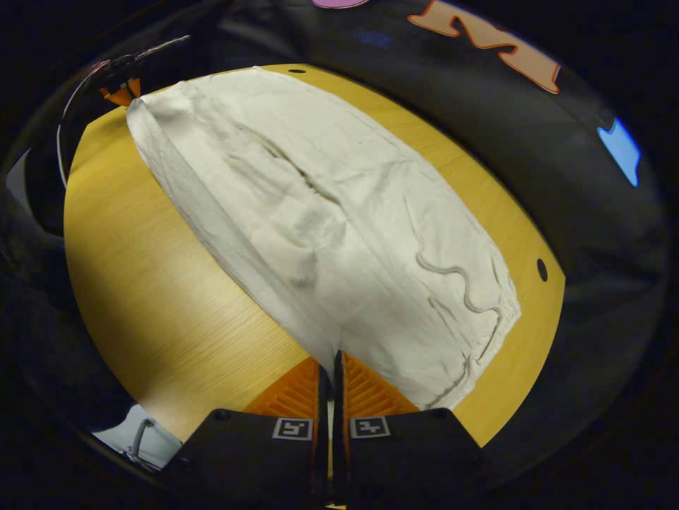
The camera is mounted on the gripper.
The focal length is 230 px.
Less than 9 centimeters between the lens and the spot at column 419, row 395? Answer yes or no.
No.
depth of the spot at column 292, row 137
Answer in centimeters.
~25.3 centimeters.
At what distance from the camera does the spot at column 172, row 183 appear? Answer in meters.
~0.193 meters.
